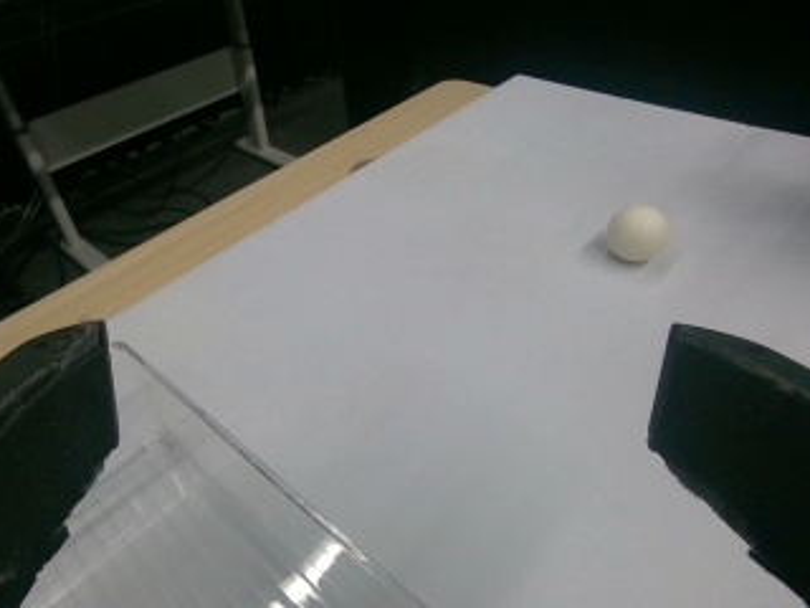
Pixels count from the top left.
Depth to the white ping-pong ball, please.
A) 0.377 m B) 0.188 m

A

More than 0.024 m wide: is that true of the white ping-pong ball?
A) No B) Yes

B

